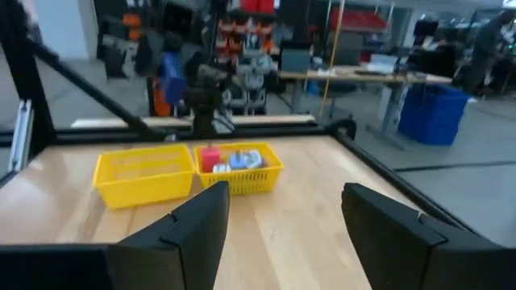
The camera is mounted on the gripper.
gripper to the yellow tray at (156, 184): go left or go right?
Left.
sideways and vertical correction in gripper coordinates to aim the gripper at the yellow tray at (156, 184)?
Left 17.4 centimeters, then down 14.6 centimeters.
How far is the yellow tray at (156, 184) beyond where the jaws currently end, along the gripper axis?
26.9 centimeters.
